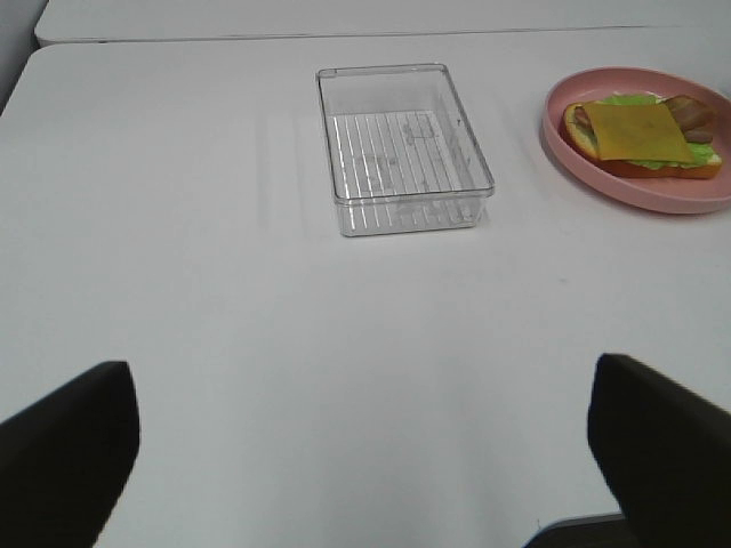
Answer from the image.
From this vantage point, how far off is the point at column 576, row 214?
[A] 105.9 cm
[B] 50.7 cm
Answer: B
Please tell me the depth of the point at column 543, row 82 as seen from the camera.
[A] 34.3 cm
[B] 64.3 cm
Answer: B
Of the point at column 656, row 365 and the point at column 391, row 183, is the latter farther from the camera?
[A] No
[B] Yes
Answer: B
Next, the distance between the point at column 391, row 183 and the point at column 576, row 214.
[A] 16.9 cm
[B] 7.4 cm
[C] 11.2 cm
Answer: A
